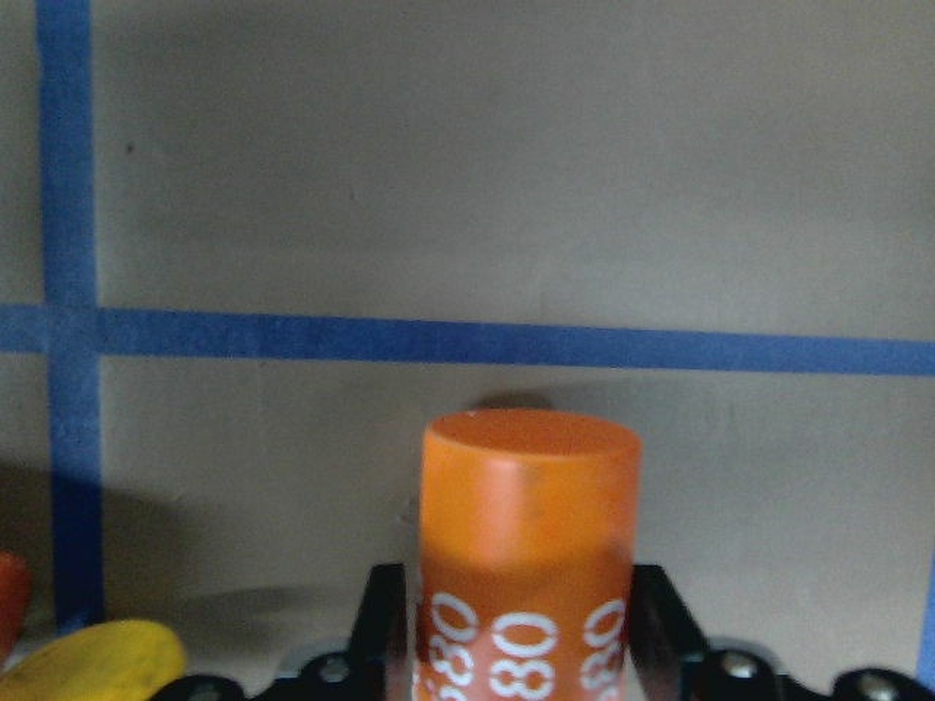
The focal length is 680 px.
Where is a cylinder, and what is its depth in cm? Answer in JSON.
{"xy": [528, 533], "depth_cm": 12.5}
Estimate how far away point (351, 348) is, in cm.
15.8
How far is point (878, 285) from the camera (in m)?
0.19
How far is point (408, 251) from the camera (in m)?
0.16
